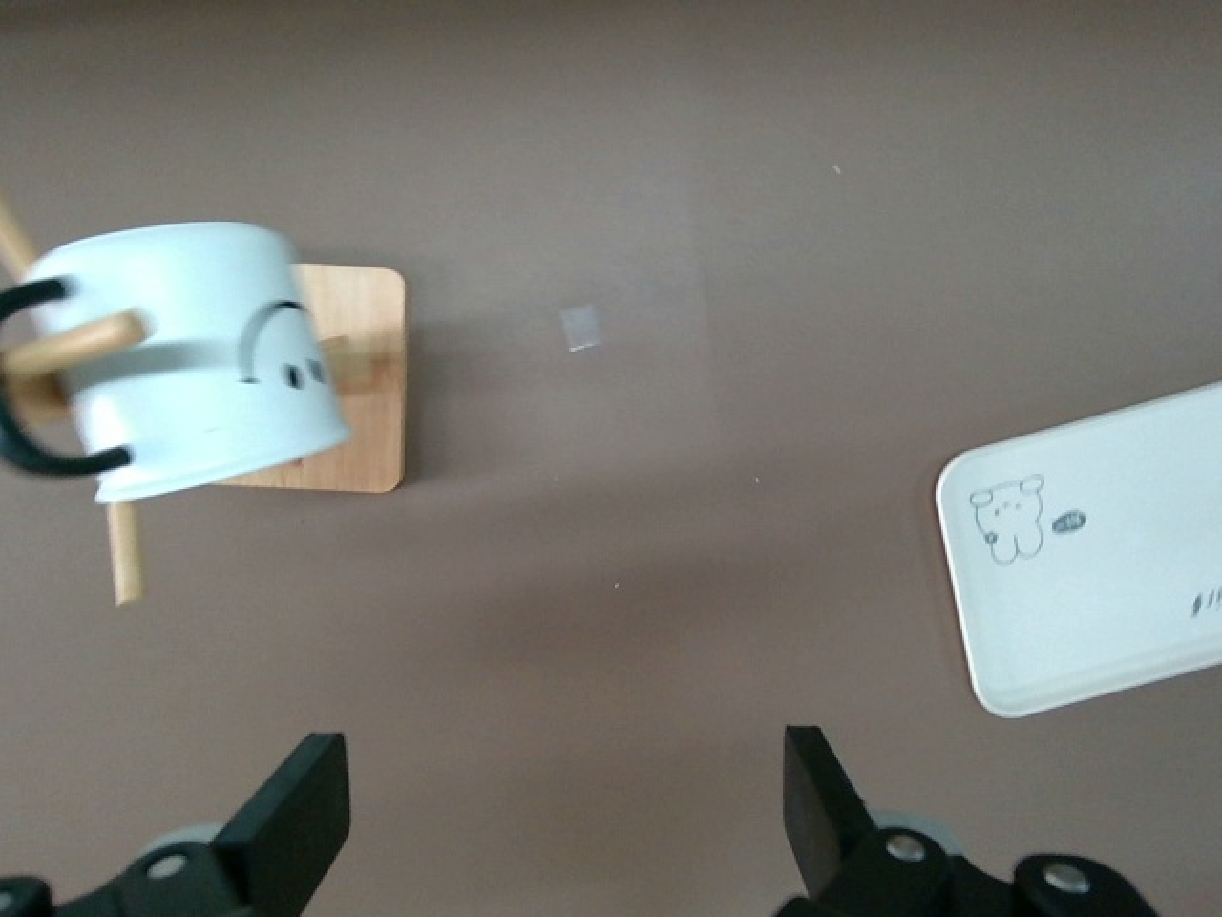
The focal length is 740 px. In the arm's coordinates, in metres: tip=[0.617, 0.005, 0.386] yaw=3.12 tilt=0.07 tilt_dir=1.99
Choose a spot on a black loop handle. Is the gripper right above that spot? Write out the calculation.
Black loop handle: at (20, 449)
Where the gripper would land: (588, 472)
Error right in the picture ≈ -0.171 m
Error up in the picture ≈ 0.060 m
Picture right, in the arm's axes = (cos(yaw), sin(yaw)) = (cos(3.12), sin(3.12)) = (-1.000, 0.022)
Picture up, in the arm's axes = (-sin(yaw), cos(yaw)) = (-0.022, -1.000)
Move = error right × picture right + error up × picture up = -0.171 × (-1.000, 0.022) + 0.060 × (-0.022, -1.000) = (0.170, -0.064) m
New position = tip + move = (0.617, 0.005) + (0.170, -0.064) = (0.787, -0.059) m
Length of the move = √(0.170² + (-0.064)²) = 0.182 m
Lined up (within 0.02 m)? 0.182 ≥ 0.02, so no
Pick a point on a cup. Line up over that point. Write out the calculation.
Cup: at (222, 396)
Where the gripper would land: (588, 472)
Error right in the picture ≈ -0.125 m
Error up in the picture ≈ 0.074 m
Picture right, in the arm's axes = (cos(yaw), sin(yaw)) = (cos(3.12), sin(3.12)) = (-1.000, 0.022)
Picture up, in the arm's axes = (-sin(yaw), cos(yaw)) = (-0.022, -1.000)
Move = error right × picture right + error up × picture up = -0.125 × (-1.000, 0.022) + 0.074 × (-0.022, -1.000) = (0.123, -0.077) m
New position = tip + move = (0.617, 0.005) + (0.123, -0.077) = (0.740, -0.072) m
Length of the move = √(0.123² + (-0.077)²) = 0.145 m
Lined up already (within 0.02 m)? 0.145 ≥ 0.02, so no
